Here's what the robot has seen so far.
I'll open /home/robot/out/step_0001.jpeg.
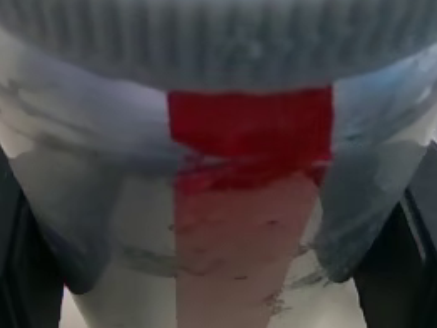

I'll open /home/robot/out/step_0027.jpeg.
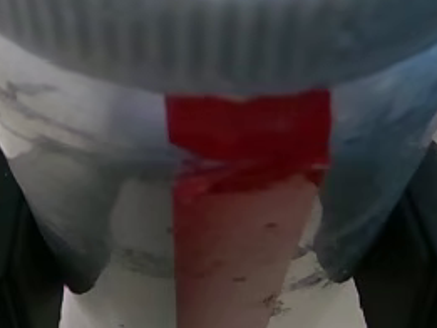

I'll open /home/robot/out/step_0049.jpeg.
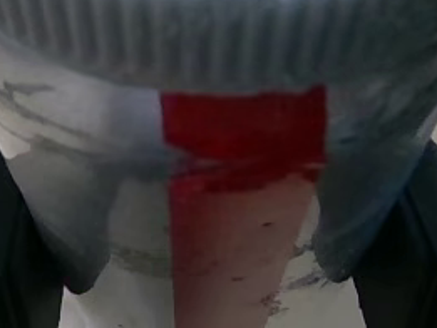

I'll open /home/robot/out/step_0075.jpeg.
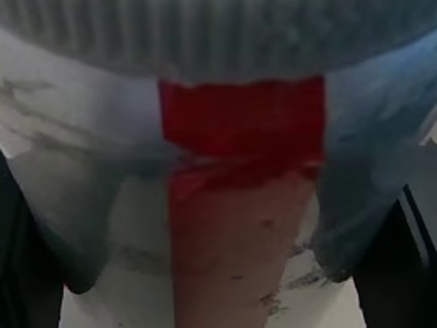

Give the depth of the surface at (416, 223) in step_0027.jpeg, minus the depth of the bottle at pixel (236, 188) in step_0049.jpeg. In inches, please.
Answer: 0.9 in
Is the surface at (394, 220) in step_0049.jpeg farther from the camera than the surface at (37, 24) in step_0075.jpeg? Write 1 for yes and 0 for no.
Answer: 1
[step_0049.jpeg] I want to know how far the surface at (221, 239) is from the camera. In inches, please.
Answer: 2.8 in
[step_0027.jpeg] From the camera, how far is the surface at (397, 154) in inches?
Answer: 2.7 in
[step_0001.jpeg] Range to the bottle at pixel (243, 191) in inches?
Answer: 2.5 in
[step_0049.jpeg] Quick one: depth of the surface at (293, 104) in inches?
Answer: 2.2 in
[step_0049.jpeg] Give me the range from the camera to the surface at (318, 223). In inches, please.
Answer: 2.9 in
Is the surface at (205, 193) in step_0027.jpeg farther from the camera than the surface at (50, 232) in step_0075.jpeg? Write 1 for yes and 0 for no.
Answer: 0
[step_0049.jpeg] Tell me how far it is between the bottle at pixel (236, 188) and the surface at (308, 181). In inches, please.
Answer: 0.3 in
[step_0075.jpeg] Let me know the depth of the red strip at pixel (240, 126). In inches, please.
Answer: 2.2 in
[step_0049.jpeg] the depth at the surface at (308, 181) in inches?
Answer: 2.6 in
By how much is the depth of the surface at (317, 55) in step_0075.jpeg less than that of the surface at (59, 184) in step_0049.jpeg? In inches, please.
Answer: 0.9 in
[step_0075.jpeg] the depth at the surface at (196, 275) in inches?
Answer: 3.1 in
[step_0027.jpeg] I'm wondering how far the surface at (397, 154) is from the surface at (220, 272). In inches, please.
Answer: 0.9 in
